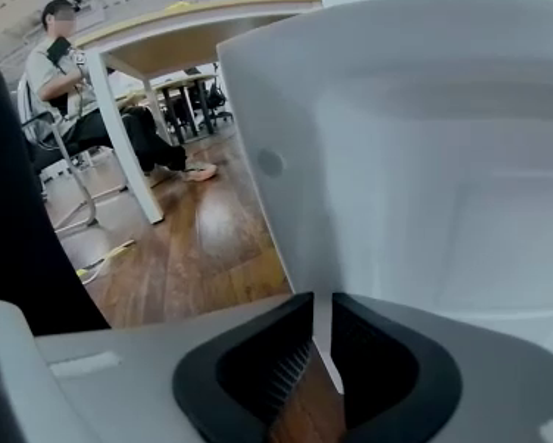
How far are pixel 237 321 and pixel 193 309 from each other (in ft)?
1.531

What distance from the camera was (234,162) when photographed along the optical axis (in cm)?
132.0

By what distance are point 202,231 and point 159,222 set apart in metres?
0.260

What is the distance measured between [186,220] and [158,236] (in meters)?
0.117

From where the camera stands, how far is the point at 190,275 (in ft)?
1.920

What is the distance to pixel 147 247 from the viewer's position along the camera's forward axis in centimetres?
75.1

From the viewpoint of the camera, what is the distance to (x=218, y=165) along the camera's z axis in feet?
4.419

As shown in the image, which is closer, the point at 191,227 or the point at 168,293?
the point at 168,293

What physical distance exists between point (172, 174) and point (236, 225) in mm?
932

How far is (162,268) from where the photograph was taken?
0.637 meters

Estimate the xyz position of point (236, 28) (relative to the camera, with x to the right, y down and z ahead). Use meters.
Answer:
(-0.192, -0.711, 0.667)

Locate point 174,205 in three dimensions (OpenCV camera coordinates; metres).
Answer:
(-0.462, -0.064, 0.998)

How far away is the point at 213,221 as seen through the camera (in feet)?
2.579

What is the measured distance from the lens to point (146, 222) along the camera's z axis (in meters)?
0.919

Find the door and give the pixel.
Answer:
(506, 199)

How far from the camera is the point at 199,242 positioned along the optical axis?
27.74 inches
